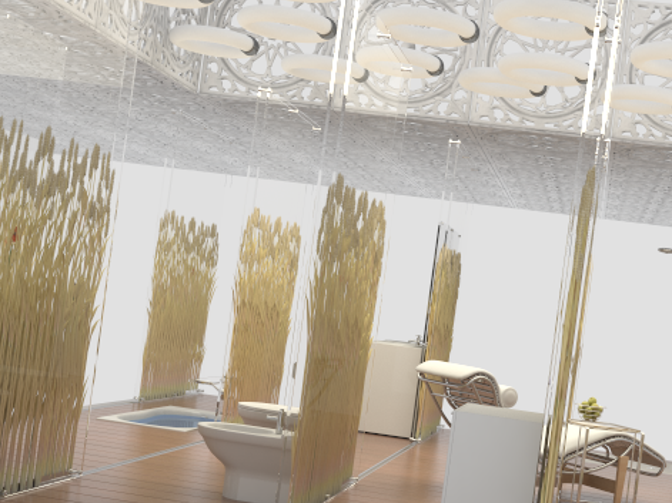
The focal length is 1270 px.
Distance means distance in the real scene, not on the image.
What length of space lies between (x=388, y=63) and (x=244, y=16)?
2.32 m

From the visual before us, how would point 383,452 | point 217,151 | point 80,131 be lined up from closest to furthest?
point 80,131
point 383,452
point 217,151

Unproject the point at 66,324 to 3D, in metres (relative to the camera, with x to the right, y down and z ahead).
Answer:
(-1.33, 0.36, 6.32)

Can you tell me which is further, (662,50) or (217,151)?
(217,151)

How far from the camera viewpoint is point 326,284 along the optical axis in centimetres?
617

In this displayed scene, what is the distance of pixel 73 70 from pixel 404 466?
4.10 metres

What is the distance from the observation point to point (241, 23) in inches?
364

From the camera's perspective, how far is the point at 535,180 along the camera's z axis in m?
14.4

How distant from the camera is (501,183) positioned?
15199 millimetres

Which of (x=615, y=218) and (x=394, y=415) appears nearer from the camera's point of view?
(x=394, y=415)

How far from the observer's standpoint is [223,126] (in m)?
13.6

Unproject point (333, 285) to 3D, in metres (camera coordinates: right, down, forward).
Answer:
(-0.01, 0.17, 6.33)

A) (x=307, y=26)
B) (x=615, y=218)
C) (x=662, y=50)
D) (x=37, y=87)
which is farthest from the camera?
(x=615, y=218)

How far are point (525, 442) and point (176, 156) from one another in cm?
699

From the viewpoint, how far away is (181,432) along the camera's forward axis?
9.35 m

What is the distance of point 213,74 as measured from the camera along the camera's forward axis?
1157 centimetres

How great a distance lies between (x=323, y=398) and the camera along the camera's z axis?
6.43m

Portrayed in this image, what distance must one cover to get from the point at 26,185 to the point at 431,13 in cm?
358

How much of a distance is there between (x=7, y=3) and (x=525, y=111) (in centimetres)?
637

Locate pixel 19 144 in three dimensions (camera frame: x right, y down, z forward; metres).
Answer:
(-1.37, -0.46, 5.62)

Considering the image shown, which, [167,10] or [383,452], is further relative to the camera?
[167,10]

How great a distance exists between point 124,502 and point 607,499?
3.75 metres

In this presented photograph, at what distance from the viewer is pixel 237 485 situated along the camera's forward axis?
261 inches
